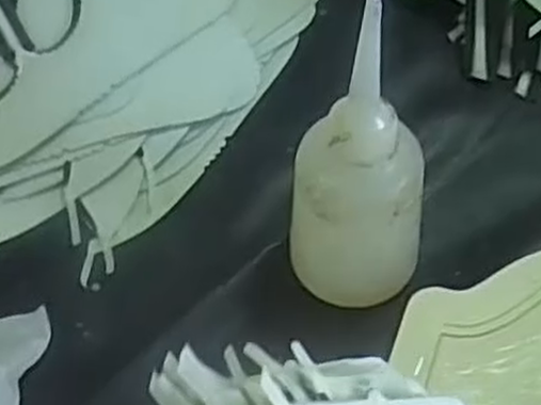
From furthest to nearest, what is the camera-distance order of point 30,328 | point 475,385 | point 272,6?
point 272,6 > point 30,328 > point 475,385

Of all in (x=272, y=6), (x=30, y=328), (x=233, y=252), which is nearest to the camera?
(x=30, y=328)

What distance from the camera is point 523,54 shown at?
50.8 cm

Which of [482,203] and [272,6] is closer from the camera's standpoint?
[482,203]

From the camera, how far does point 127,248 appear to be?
459 mm

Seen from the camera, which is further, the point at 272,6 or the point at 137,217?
the point at 272,6

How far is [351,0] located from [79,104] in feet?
0.643

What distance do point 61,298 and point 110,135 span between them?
0.319ft

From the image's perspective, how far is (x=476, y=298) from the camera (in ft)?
1.334

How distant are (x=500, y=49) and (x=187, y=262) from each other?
0.228 m

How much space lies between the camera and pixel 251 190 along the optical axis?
19.12 inches

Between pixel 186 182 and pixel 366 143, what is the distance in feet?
0.514

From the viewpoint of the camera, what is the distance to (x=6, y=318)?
433 millimetres

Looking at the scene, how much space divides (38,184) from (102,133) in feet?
0.150

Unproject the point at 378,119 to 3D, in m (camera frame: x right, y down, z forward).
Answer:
(0.044, -0.034, 0.347)

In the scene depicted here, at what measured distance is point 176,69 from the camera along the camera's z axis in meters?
0.499

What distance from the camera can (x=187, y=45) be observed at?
508 millimetres

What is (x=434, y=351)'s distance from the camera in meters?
0.392

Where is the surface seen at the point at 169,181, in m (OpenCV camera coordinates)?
(-0.057, -0.012, 0.476)

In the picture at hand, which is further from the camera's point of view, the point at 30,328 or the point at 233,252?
the point at 233,252

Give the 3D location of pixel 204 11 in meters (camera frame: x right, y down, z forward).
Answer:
(-0.041, -0.119, 0.524)

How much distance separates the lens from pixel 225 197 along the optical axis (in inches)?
18.99

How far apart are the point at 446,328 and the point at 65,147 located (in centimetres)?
23.1
